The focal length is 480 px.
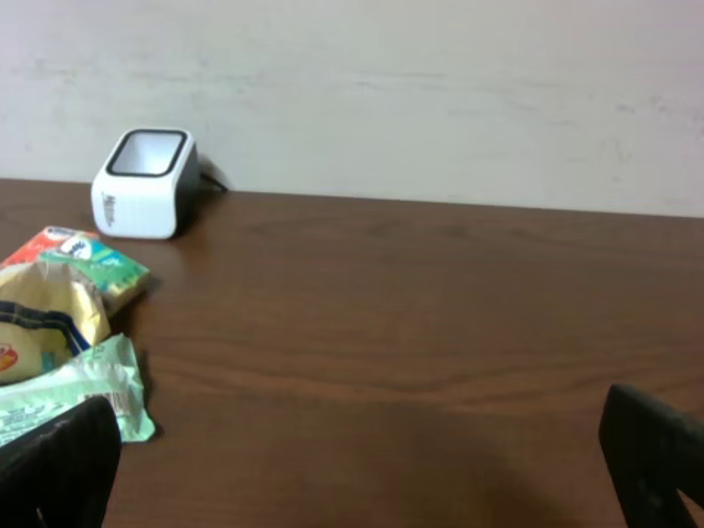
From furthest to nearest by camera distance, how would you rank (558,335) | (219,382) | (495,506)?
(558,335) → (219,382) → (495,506)

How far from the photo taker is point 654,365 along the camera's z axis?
1.155 feet

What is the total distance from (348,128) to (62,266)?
34.8 centimetres

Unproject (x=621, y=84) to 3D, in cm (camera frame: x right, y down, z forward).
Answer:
(29.4, -19.6, 51.5)

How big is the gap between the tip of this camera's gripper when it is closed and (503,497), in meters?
0.206

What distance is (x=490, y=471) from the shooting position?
0.273 m

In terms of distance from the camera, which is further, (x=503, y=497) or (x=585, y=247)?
(x=585, y=247)

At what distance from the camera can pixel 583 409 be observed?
1.030 ft

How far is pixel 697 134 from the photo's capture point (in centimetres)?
53.5

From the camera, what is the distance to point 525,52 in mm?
507

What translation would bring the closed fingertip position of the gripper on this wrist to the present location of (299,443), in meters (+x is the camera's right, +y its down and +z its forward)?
(-0.031, 0.074, 0.192)

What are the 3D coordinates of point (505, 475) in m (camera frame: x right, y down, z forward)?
(0.087, 0.121, 0.270)

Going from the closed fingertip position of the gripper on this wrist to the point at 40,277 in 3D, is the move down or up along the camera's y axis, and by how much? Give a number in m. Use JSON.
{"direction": "up", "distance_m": 0.026}

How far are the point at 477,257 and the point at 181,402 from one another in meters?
0.311

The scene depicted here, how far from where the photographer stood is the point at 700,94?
1.687ft

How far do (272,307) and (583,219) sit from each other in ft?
1.291

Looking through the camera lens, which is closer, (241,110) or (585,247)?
(585,247)

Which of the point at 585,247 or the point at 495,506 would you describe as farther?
the point at 585,247

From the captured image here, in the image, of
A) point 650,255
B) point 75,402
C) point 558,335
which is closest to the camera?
point 75,402

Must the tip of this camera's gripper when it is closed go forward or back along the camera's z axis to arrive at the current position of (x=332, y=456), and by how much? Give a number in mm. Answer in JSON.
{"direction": "forward", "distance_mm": 184}

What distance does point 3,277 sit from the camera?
28.4cm

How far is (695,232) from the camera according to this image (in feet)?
1.794

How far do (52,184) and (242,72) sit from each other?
305 millimetres

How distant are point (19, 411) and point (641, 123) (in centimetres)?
62.9

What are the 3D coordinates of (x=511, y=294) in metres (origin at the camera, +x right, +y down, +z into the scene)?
(0.144, 0.027, 0.430)

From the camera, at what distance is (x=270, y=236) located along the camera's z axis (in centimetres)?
51.0

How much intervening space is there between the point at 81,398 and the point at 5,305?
0.071 metres
